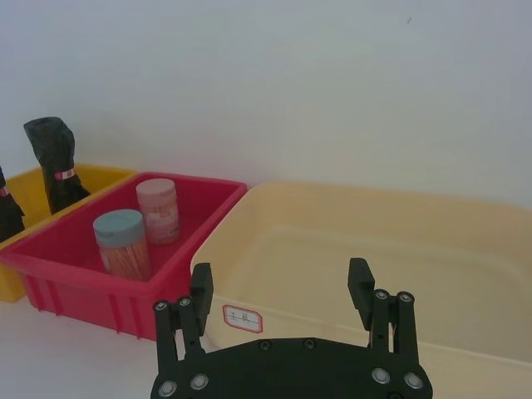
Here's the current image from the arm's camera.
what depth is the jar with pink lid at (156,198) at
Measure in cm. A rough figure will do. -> 41 cm
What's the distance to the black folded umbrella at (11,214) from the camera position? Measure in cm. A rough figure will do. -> 38 cm
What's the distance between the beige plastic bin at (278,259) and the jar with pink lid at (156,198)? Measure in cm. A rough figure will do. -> 17 cm
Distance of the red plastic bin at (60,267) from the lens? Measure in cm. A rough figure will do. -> 29 cm
